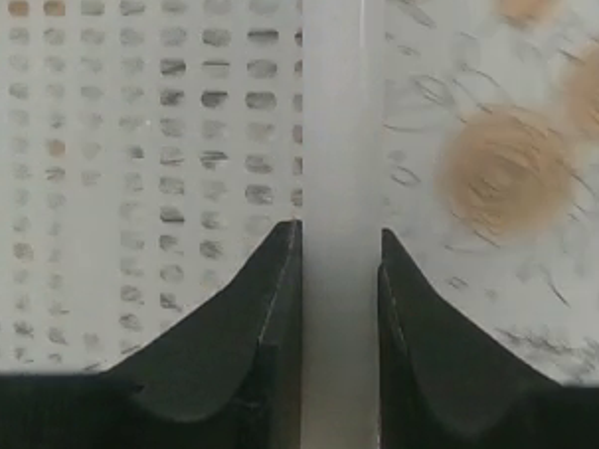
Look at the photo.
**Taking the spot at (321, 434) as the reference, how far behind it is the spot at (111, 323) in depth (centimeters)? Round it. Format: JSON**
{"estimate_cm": 14}

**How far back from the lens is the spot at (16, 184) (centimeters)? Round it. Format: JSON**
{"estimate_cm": 26}

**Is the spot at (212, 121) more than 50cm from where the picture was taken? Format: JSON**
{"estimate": false}

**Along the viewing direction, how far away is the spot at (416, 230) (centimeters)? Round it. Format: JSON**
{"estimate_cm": 24}

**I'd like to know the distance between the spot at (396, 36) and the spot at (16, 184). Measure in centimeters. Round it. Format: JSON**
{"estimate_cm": 13}

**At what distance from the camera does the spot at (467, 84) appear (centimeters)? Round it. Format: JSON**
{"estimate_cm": 23}

